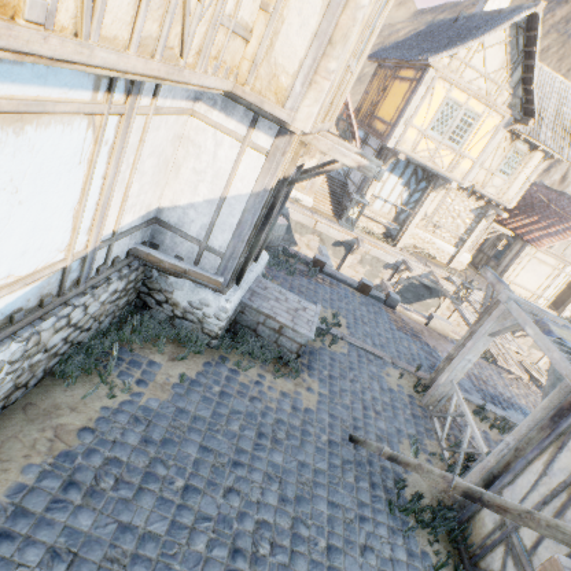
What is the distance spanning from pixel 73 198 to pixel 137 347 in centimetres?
300

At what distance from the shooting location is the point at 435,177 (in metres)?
21.1

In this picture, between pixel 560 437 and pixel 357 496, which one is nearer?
pixel 560 437

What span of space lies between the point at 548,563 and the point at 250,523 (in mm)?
3466

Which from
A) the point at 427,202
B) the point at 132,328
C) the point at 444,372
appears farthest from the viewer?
the point at 427,202

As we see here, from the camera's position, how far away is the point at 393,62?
21.1m

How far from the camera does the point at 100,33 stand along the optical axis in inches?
119

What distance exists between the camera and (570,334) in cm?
761

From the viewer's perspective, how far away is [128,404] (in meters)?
5.92

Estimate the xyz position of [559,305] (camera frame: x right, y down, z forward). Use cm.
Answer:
(1739, 141, 2836)

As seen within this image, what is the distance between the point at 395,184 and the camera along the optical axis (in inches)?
848

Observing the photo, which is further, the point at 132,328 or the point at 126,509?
the point at 132,328

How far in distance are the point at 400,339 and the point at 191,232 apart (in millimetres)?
7393

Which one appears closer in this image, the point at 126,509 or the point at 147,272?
the point at 126,509

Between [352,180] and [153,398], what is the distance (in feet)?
61.8

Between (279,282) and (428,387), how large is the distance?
4694 millimetres

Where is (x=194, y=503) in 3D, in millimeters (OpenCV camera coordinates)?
(-1108, 2642, 5052)

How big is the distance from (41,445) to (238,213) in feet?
14.2

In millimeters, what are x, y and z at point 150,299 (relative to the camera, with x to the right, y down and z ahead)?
(-2415, 287, 7774)

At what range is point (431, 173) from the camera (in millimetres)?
20976

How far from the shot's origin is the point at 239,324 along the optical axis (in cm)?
857

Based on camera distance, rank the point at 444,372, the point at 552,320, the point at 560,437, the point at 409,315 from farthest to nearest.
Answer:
the point at 409,315 → the point at 444,372 → the point at 552,320 → the point at 560,437

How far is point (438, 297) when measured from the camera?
22.0m
